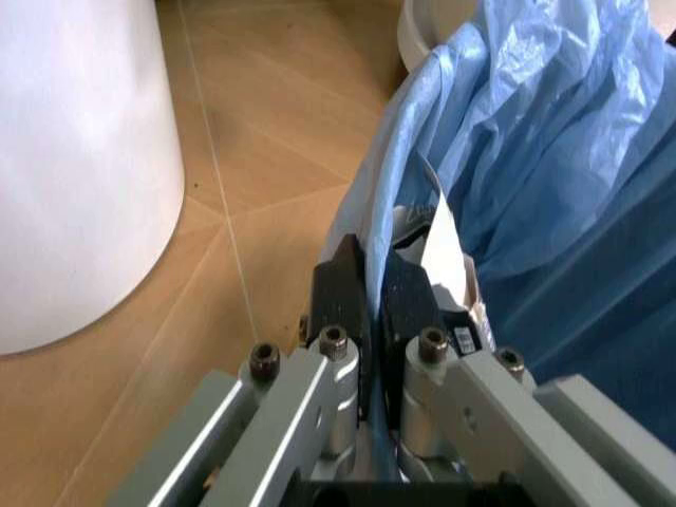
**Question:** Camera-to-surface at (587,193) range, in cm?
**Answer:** Around 17.8 centimetres

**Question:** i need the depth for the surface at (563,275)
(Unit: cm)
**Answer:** Around 21.6 centimetres

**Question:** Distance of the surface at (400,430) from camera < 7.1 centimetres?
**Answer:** Nope

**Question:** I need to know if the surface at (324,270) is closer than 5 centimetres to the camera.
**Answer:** Nope

